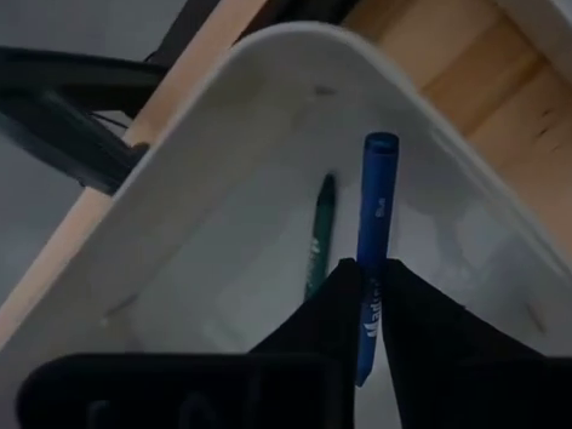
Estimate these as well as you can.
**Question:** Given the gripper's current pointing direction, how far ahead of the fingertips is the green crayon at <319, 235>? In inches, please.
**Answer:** 2.5 in in the pointing direction.

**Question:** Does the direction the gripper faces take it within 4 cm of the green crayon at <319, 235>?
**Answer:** Yes.

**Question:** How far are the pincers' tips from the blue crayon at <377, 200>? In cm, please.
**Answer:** Distance is 2.8 cm.

